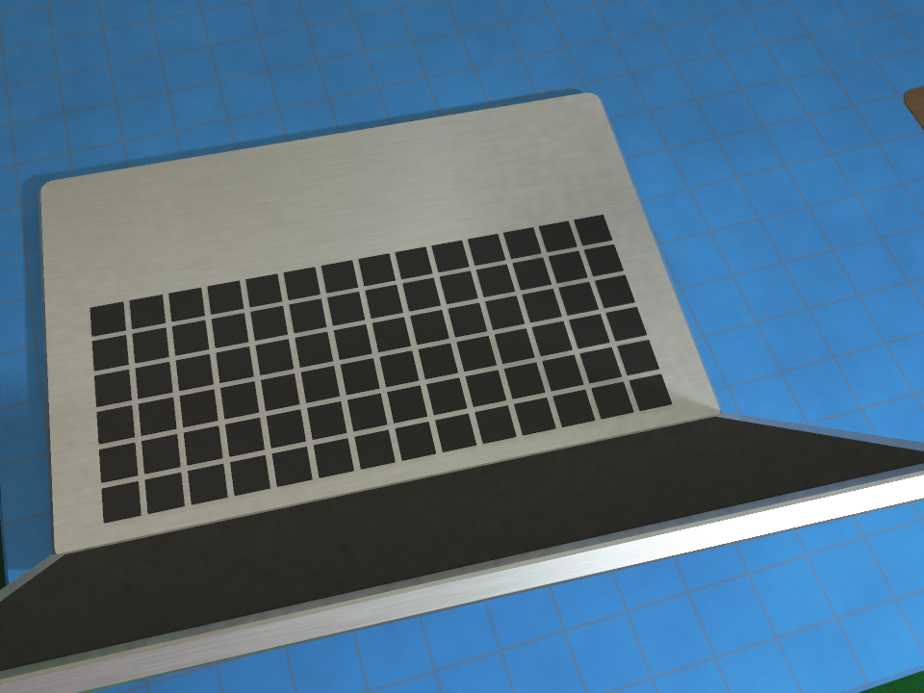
Input: Depth to the laptop at x=378, y=397, please. Use m. Reply in plain English.
Output: 0.451 m, roughly.
Input: how far is the laptop at x=378, y=397 from point x=281, y=321 in real life
Use m. Reply in plain English.
Output: Just about 0.063 m.
Input: Estimate depth: point x=561, y=115. Use m. Reply in plain English.
Output: That's 0.534 m.
Input: Tell me if point x=710, y=397 is nearer to the camera than 0.2 m. Answer yes or no.
Output: no
Input: Need to know how much deeper point x=281, y=321 is than point x=540, y=678. Use m. Reply in plain English.
Output: It's 0.062 m farther away.
Input: distance from camera to point x=512, y=402 (m)? Reply in plain English.
Output: It's roughly 0.452 m from the lens.
